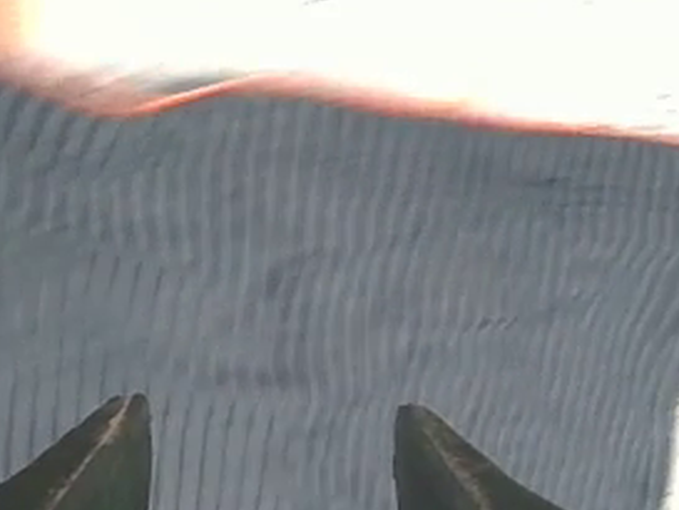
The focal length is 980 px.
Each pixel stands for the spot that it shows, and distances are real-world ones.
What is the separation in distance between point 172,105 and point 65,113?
29 mm

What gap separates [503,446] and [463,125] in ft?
0.39

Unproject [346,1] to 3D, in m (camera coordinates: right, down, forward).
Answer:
(0.002, -0.072, 0.283)

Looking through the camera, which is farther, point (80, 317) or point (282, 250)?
point (282, 250)

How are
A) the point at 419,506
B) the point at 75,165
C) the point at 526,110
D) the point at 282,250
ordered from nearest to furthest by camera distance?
the point at 419,506 < the point at 75,165 < the point at 282,250 < the point at 526,110

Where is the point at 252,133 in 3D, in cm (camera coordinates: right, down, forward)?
(-2.5, -3.5, 28.1)

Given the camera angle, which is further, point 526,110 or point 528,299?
point 528,299

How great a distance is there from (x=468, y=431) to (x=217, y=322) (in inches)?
4.19

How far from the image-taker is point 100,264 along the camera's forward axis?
27.2 cm

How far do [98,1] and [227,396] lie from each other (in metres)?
0.12

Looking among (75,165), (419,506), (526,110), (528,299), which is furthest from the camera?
(528,299)

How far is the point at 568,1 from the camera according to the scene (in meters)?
0.32

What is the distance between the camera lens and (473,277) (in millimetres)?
327

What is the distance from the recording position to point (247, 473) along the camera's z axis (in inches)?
12.22

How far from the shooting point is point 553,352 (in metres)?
0.35

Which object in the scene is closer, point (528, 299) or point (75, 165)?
point (75, 165)

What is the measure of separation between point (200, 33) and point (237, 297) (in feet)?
0.25

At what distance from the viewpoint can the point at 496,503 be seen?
0.10 meters

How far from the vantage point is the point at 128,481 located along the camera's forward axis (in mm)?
127

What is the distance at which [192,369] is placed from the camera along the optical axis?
29.2cm

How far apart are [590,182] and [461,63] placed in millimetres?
68

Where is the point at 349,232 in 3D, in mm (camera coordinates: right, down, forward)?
(3, -7, 301)

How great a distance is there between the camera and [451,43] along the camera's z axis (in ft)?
0.99
